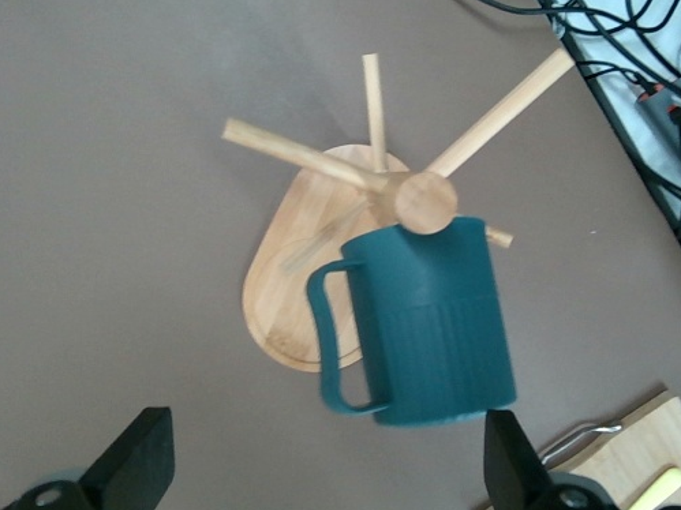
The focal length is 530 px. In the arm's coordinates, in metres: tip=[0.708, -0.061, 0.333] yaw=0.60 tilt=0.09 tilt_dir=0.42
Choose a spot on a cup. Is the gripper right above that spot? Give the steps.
Cup: at (433, 323)
Spot straight below the gripper: (323, 348)
Gap right in the image ≈ 0.052 m
Gap up in the image ≈ 0.012 m
Image right, in the arm's axes = (cos(yaw), sin(yaw)) = (cos(0.60), sin(0.60)) = (0.825, 0.565)
Image up, in the arm's axes = (-sin(yaw), cos(yaw)) = (-0.565, 0.825)
Move = gap right × image right + gap up × image up = 0.052 × (0.825, 0.565) + 0.012 × (-0.565, 0.825) = (0.036, 0.039) m
New position = tip + move = (0.708, -0.061) + (0.036, 0.039) = (0.744, -0.022) m
Distance to move = √(0.036² + 0.039²) = 0.053 m
Lined up (within 0.02 m)? 0.053 ≥ 0.02, so no
